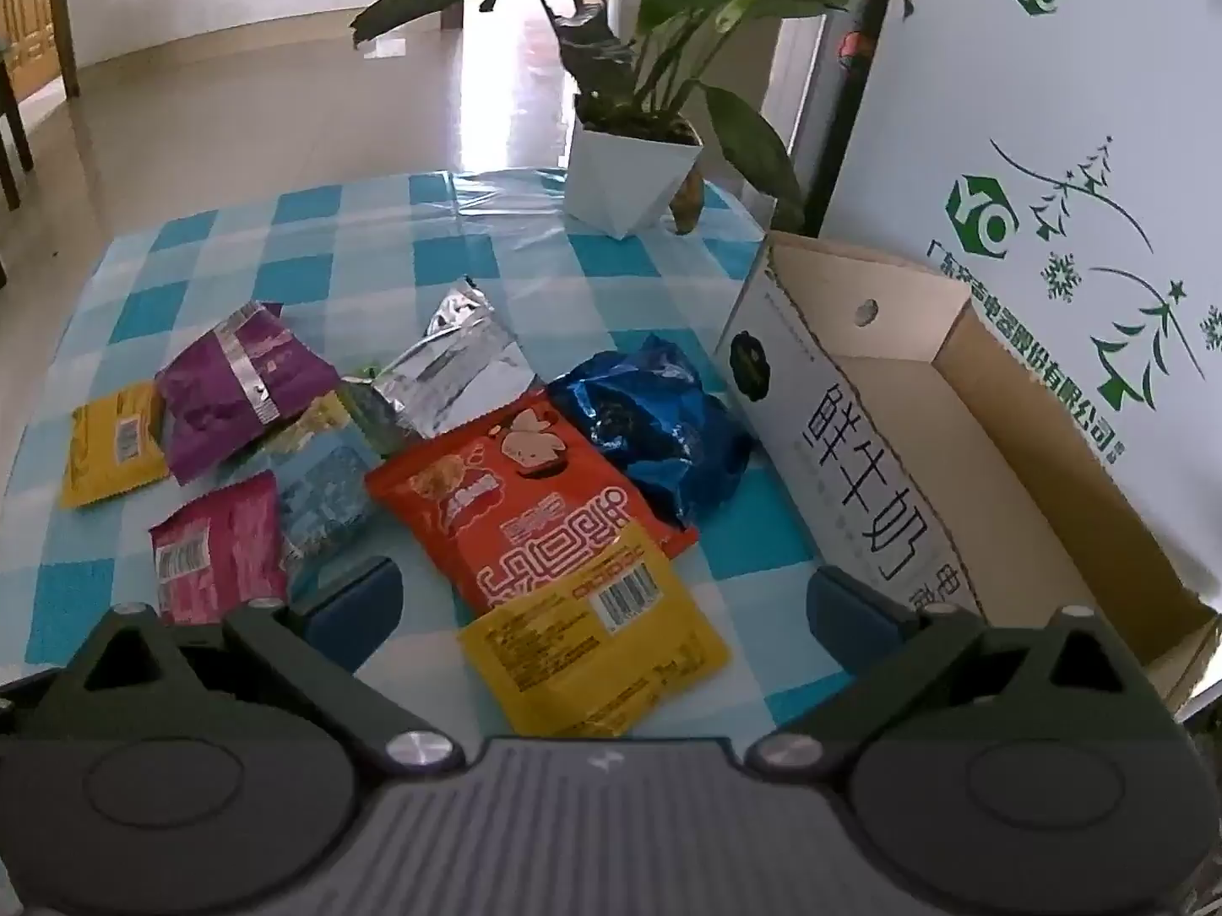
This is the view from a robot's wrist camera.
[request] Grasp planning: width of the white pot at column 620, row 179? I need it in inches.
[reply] Close to 3.1 in.
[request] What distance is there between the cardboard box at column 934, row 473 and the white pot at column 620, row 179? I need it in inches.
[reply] Around 11.1 in.
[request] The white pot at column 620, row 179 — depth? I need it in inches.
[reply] About 16.2 in.
